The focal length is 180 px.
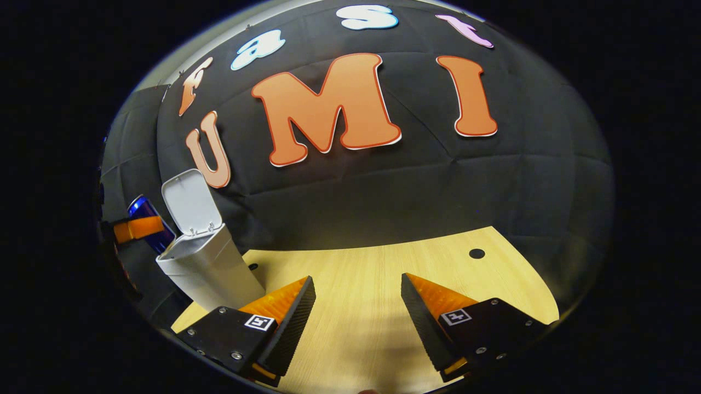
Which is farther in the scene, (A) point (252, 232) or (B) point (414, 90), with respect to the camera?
(A) point (252, 232)

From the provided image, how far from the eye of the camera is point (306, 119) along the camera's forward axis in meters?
0.407

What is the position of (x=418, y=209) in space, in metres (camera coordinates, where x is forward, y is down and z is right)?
(0.523, 0.028, 0.208)

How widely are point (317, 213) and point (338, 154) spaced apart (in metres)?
0.228

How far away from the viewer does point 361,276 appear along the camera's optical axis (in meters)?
0.488

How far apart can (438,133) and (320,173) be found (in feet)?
1.155

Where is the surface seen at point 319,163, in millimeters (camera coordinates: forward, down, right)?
(476, -119, -90)

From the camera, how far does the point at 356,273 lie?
0.504 m

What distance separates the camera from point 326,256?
616 millimetres

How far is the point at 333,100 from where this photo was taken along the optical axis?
0.378 meters

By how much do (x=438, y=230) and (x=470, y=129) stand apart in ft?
1.278

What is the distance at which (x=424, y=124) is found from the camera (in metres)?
0.393

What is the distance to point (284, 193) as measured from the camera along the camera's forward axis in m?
0.538

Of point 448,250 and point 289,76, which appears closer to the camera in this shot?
point 289,76

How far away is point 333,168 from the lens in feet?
1.576

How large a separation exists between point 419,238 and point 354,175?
346 millimetres

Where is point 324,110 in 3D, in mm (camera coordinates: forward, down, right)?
(393, -264, -68)

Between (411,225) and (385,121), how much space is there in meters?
0.371

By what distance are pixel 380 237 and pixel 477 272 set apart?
352 mm

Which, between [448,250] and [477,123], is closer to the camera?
[477,123]

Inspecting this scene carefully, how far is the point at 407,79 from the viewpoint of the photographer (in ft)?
1.081
